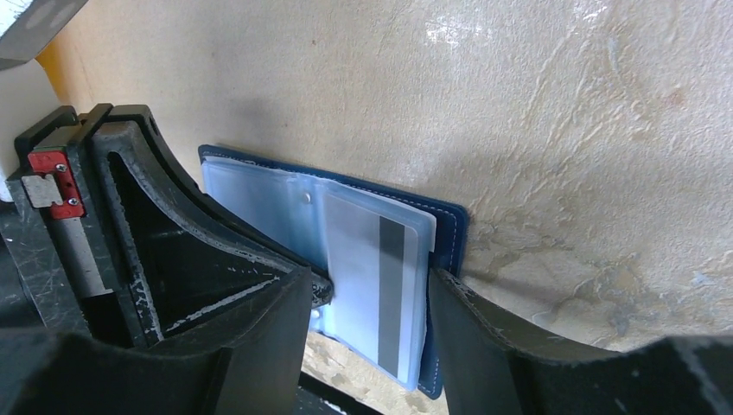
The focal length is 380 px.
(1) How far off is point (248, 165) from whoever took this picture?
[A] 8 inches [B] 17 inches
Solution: A
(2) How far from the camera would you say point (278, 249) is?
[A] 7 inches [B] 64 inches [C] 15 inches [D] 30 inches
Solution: A
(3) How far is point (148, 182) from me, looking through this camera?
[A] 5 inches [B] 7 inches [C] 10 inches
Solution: A
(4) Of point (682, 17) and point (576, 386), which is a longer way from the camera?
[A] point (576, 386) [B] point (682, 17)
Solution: B
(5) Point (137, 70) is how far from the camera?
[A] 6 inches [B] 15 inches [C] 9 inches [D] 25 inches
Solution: C
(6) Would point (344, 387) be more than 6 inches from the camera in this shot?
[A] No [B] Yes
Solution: B
